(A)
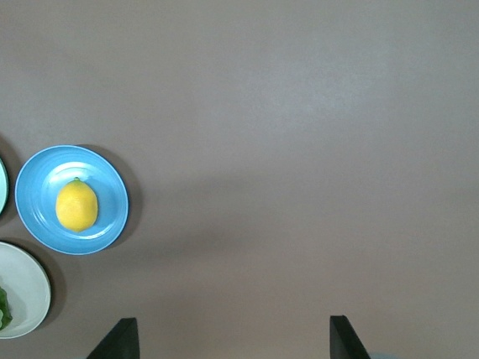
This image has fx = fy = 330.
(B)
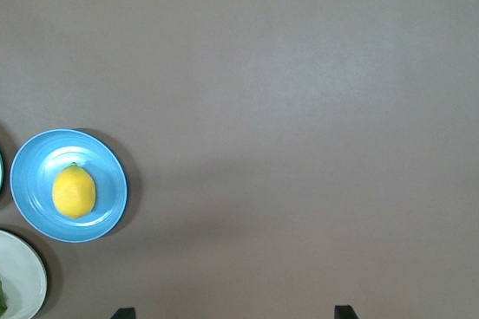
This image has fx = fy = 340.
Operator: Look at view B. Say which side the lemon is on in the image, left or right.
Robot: left
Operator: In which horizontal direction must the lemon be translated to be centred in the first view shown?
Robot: right
